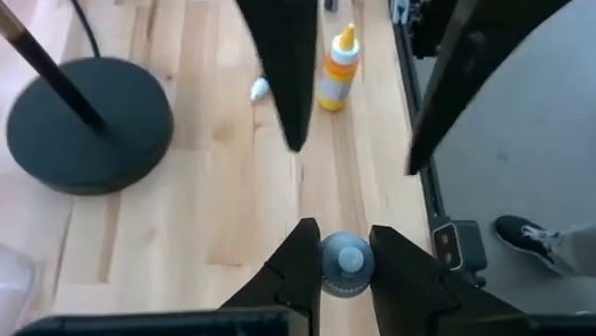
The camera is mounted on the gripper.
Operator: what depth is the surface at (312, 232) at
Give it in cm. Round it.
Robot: 9
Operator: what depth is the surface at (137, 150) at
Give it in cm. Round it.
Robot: 37
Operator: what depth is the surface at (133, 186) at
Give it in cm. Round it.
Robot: 38
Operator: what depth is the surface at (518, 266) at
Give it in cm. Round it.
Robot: 127
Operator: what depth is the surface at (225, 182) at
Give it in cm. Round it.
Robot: 39
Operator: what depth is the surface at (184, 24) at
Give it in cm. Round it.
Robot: 47
